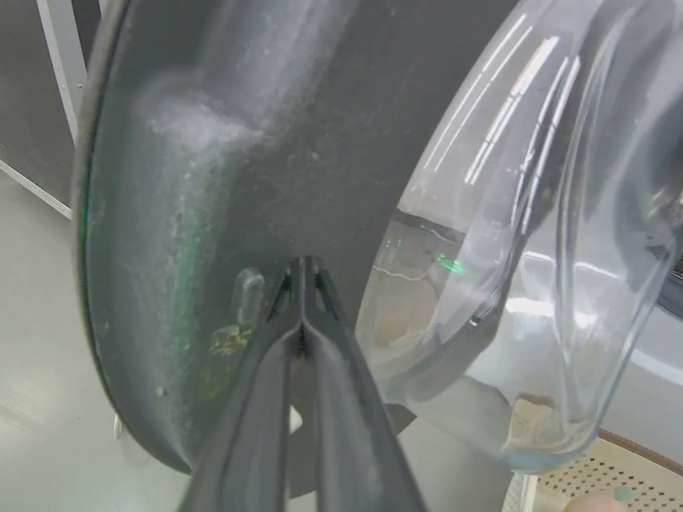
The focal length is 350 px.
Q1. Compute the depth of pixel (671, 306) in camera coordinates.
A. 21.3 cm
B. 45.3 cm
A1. B

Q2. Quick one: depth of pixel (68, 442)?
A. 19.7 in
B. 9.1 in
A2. A

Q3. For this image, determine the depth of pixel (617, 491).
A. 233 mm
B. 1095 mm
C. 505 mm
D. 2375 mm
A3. C

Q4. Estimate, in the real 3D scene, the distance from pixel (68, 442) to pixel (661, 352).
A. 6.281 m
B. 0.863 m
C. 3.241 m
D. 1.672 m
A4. B

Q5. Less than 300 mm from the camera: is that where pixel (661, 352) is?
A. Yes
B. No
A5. B

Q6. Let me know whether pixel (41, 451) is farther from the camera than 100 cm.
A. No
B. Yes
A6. A

